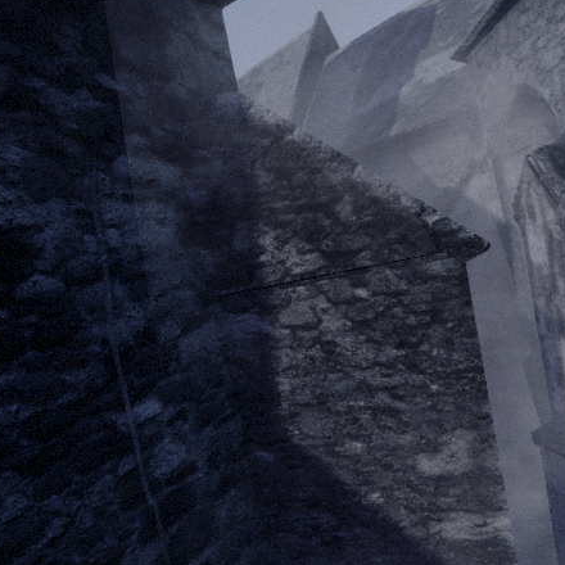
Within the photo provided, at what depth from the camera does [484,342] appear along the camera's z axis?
24.9 feet

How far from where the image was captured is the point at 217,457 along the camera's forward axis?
2.67 m

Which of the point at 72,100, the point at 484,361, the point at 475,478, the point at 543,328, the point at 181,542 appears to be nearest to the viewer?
the point at 72,100

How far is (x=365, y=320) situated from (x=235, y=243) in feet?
3.19

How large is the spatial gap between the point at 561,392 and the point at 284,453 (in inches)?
135

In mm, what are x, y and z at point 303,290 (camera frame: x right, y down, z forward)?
(130, 52, 2721)

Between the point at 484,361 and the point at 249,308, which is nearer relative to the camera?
the point at 249,308

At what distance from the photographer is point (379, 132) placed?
1121cm

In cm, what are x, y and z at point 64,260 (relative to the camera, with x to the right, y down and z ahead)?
(-114, -12, 206)

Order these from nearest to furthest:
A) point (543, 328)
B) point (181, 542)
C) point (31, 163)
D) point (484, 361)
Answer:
point (31, 163) < point (181, 542) < point (543, 328) < point (484, 361)

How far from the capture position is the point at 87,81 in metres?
2.25

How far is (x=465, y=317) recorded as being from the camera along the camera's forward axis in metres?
2.57

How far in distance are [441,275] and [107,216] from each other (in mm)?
1994

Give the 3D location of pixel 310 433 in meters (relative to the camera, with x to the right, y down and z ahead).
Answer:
(0.18, 1.02, 2.82)

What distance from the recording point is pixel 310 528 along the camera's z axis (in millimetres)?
2892

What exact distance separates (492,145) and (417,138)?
4142 millimetres

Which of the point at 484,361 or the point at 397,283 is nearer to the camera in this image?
the point at 397,283

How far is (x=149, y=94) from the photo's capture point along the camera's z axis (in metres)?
2.55

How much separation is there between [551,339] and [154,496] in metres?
4.28

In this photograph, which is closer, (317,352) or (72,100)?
(72,100)

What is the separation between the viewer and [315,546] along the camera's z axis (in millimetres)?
2904

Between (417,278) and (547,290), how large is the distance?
273 cm

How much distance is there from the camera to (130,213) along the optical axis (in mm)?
2367
